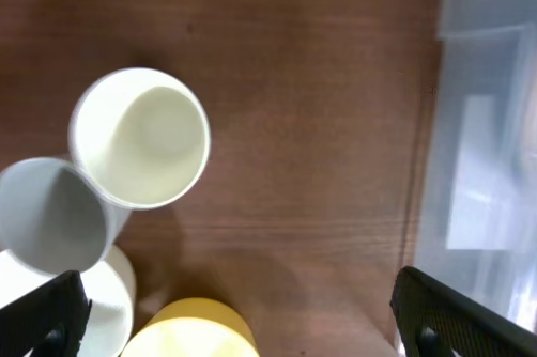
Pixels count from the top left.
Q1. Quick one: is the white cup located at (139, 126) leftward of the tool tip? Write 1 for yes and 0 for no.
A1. 1

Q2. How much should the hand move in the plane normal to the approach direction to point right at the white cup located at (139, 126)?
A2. left: 8.1 cm / down: 2.1 cm

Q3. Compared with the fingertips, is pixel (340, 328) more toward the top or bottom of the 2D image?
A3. bottom

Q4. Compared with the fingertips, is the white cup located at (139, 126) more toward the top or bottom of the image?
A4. top

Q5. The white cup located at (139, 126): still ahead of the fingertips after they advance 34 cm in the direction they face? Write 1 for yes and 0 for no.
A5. 0

